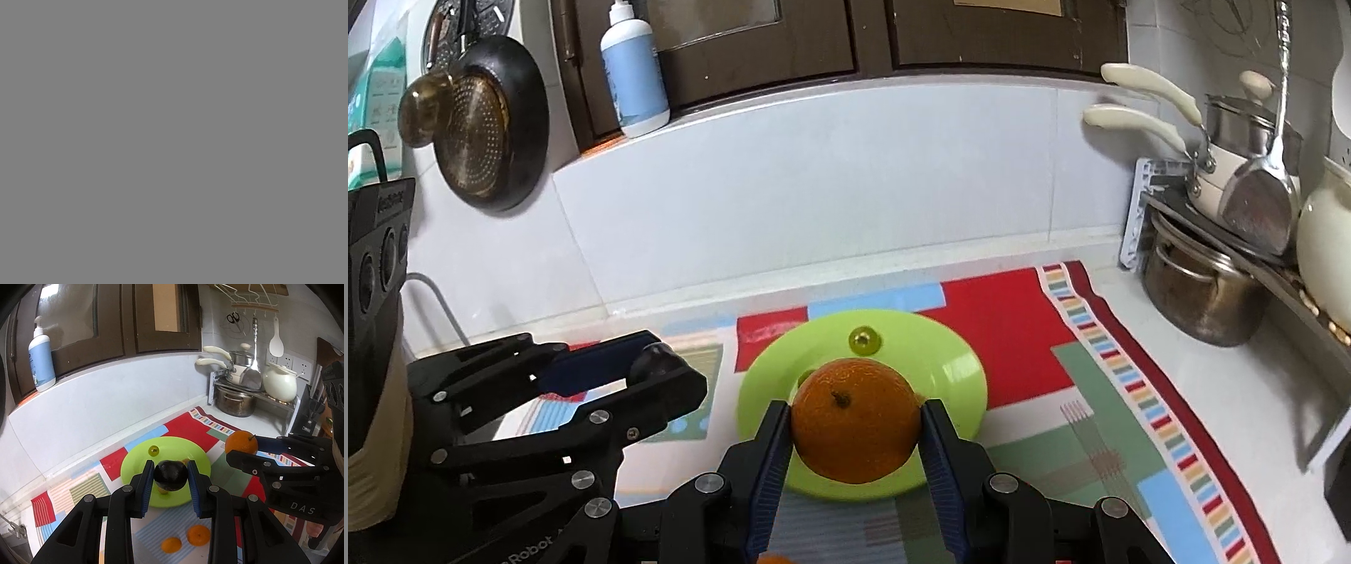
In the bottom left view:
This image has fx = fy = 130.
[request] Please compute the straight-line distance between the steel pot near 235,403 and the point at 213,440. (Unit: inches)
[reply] ~8.4 in
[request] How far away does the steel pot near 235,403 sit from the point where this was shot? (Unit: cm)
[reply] ~49.5 cm
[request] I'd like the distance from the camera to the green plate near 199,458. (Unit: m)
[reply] ~0.331 m
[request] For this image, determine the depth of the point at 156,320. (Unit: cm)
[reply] ~35.2 cm
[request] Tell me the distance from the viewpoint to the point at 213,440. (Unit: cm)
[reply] ~41.0 cm
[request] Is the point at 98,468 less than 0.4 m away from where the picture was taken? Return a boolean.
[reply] true
